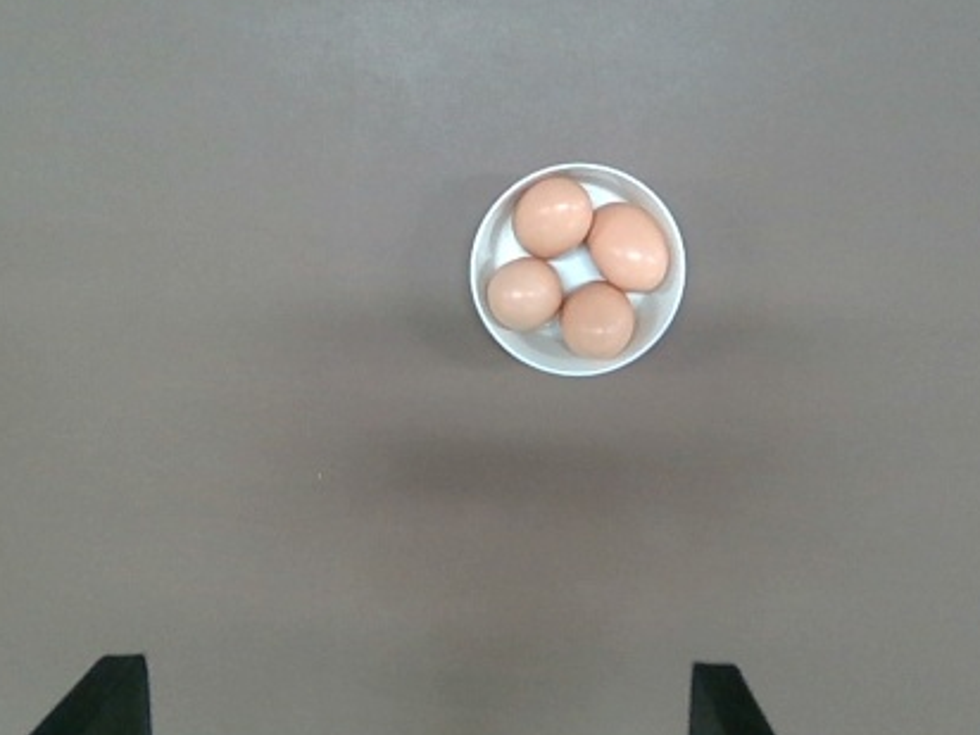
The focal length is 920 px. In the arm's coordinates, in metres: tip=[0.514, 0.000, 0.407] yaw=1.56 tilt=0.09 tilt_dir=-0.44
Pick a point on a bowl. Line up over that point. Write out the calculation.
Bowl: pixel (538, 348)
Spot straight below the gripper: (487, 320)
Offset right in the picture: about 0.029 m
Offset up in the picture: about -0.018 m
Picture right, in the arm's axes = (cos(yaw), sin(yaw)) = (cos(1.56), sin(1.56)) = (0.011, 1.000)
Picture up, in the arm's axes = (-sin(yaw), cos(yaw)) = (-1.000, 0.011)
Move = offset right * picture right + offset up * picture up = 0.029 * (0.011, 1.000) + (-0.018) * (-1.000, 0.011) = (0.018, 0.029) m
Goal = tip + move = (0.514, 0.000) + (0.018, 0.029) = (0.532, 0.029) m
Length of the move = sqrt(0.018^2 + 0.029^2) = 0.034 m
Lined up already (within 0.02 m)? 0.034 >= 0.02, so no
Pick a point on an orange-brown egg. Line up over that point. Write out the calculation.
Orange-brown egg: pixel (595, 312)
Spot straight below the gripper: (487, 320)
Offset right in the picture: about 0.061 m
Offset up in the picture: about 0.005 m
Picture right, in the arm's axes = (cos(yaw), sin(yaw)) = (cos(1.56), sin(1.56)) = (0.011, 1.000)
Picture up, in the arm's axes = (-sin(yaw), cos(yaw)) = (-1.000, 0.011)
Move = offset right * picture right + offset up * picture up = 0.061 * (0.011, 1.000) + 0.005 * (-1.000, 0.011) = (-0.004, 0.061) m
Goal = tip + move = (0.514, 0.000) + (-0.004, 0.061) = (0.510, 0.061) m
Length of the move = sqrt((-0.004)^2 + 0.061^2) = 0.061 m
Lined up already (within 0.02 m)? 0.061 >= 0.02, so no
